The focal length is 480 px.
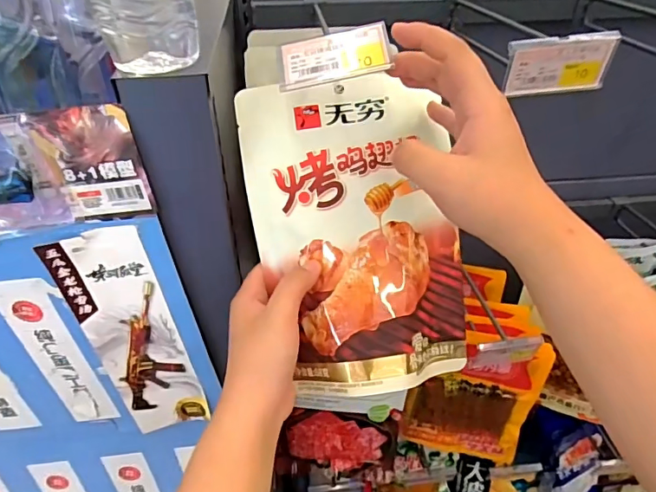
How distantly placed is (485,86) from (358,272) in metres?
0.158

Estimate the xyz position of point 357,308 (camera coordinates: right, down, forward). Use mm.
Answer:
(22, 47, 364)

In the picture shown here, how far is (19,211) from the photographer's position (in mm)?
367

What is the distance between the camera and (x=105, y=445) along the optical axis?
55.9 centimetres

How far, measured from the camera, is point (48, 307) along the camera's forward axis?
0.427m

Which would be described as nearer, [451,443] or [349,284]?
[349,284]

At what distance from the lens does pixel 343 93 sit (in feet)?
1.271

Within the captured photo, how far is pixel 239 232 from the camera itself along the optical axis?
43.3 cm

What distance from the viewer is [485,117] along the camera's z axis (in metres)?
0.269

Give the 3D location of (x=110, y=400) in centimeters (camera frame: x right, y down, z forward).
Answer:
(-22.7, 16.2, 50.7)

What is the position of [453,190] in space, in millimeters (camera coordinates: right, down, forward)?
(70, -31, 269)

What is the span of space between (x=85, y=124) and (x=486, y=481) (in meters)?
0.840

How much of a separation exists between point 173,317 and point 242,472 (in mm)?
174

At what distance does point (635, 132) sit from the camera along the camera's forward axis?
0.703 metres

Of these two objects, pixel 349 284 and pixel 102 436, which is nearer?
pixel 349 284

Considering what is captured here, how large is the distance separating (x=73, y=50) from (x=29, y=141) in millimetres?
88

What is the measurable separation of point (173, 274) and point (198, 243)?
0.034 metres

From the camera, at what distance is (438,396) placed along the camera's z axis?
0.690m

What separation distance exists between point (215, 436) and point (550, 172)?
2.122 ft

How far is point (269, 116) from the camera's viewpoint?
15.01 inches

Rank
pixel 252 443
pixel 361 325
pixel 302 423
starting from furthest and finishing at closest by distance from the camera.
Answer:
pixel 302 423, pixel 361 325, pixel 252 443

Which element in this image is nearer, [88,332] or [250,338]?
[250,338]

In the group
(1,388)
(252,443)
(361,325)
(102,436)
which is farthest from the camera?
(102,436)
